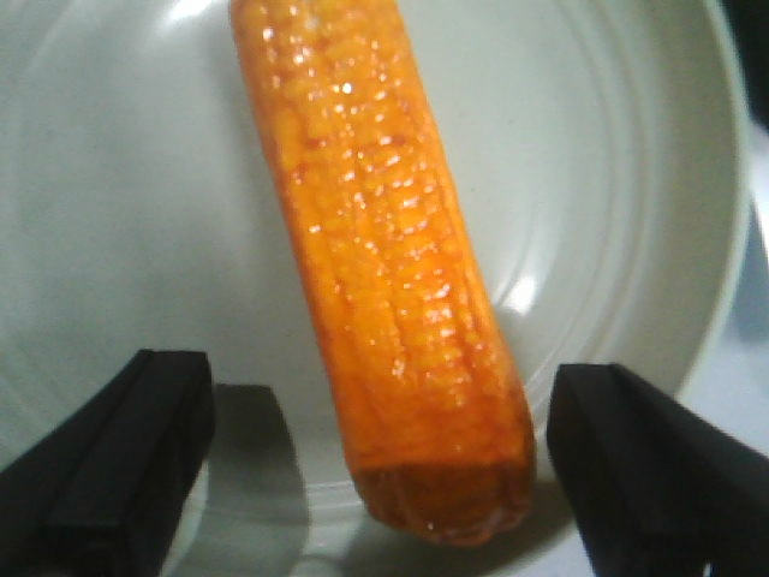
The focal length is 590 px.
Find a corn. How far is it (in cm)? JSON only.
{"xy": [434, 411], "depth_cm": 10.6}
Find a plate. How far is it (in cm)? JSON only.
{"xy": [591, 114], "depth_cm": 14.8}
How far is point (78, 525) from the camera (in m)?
0.067
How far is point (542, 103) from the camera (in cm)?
15.0
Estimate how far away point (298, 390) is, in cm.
14.7
